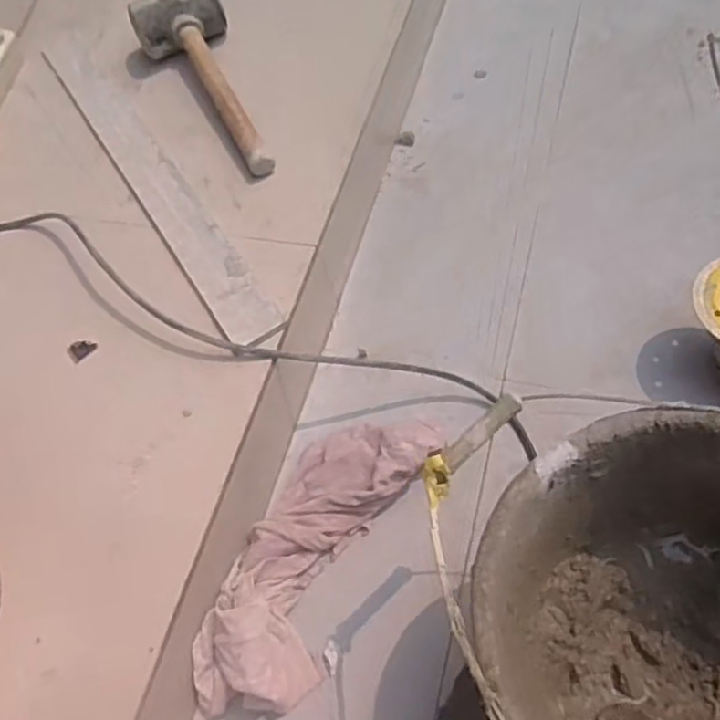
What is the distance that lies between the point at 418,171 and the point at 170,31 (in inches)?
13.06

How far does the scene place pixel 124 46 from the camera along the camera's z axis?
2.878 feet

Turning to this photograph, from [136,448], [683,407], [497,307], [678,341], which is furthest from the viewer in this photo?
[497,307]

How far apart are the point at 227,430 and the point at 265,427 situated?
0.043 m

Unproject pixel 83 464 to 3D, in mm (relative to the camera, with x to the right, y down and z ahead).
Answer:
(-237, 90, 594)

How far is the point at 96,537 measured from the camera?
0.553 metres

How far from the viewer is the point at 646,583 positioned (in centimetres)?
52.8

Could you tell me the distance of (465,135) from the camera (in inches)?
33.60

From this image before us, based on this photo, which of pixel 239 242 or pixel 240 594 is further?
pixel 239 242

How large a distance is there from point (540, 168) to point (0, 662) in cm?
72.1

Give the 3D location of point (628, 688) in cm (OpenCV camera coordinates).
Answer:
(19.5, 23.9, 49.6)

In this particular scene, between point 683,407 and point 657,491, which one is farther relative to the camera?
point 657,491

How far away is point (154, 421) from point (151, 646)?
18.7 centimetres

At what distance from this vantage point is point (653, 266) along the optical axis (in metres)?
0.722

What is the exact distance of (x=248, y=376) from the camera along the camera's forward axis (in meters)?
0.610

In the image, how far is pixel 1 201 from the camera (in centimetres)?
78.5

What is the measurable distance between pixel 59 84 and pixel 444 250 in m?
0.521

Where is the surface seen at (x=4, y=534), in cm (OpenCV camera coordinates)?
(-28.8, 14.1, 56.1)

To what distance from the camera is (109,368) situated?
641mm

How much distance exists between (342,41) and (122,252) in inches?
15.56

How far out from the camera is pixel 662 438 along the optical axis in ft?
1.425

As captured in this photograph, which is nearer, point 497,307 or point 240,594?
point 240,594

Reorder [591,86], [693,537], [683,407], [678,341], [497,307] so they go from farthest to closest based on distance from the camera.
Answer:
1. [591,86]
2. [497,307]
3. [678,341]
4. [693,537]
5. [683,407]
